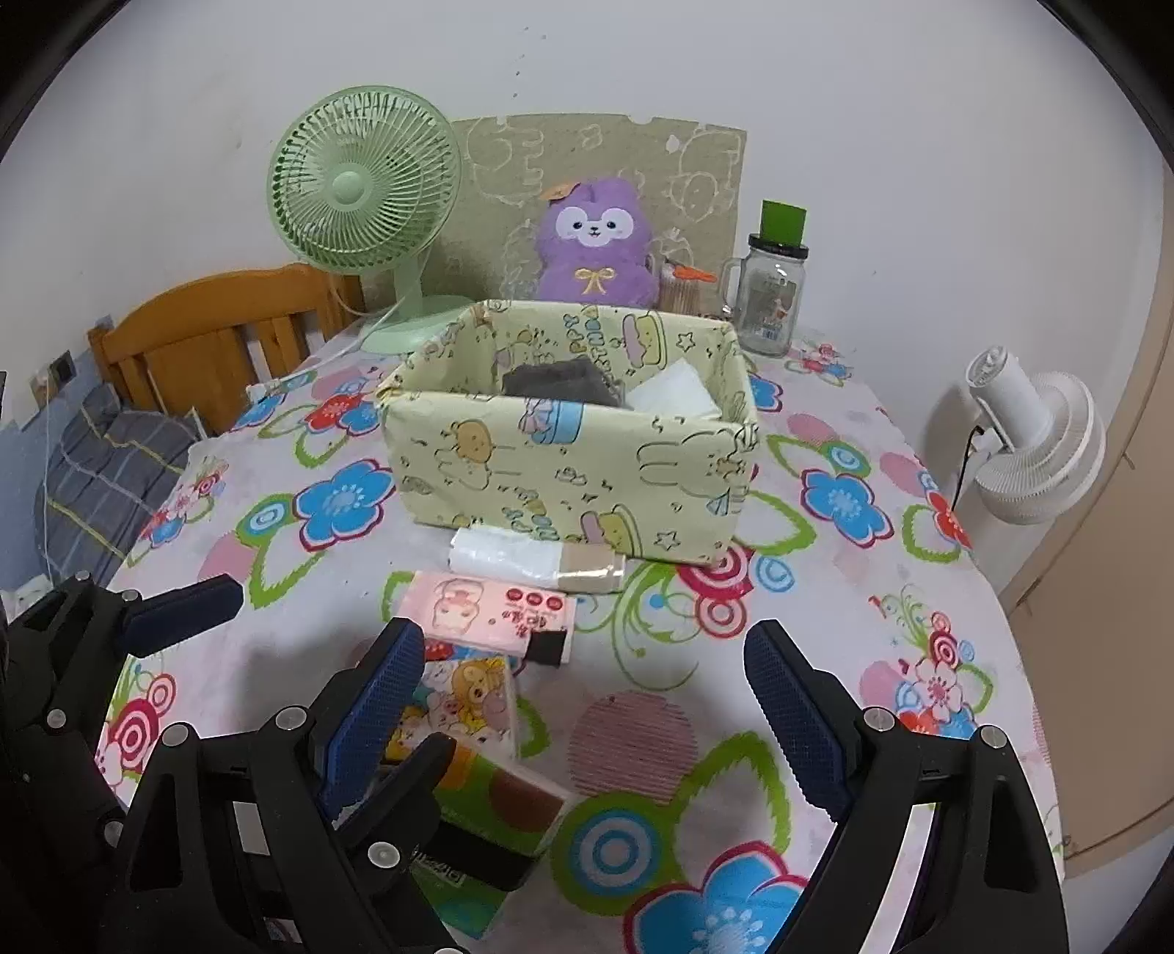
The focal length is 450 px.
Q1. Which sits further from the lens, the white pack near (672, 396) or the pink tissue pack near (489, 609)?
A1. The white pack, I'd say.

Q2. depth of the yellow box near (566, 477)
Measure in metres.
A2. It's roughly 0.223 m from the lens.

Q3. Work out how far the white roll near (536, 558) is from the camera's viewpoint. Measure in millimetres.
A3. It's 244 mm away.

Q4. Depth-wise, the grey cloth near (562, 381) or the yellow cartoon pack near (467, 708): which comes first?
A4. the yellow cartoon pack

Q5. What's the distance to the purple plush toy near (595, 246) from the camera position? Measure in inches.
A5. Around 18.0 in.

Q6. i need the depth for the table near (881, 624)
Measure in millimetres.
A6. 223 mm or so.

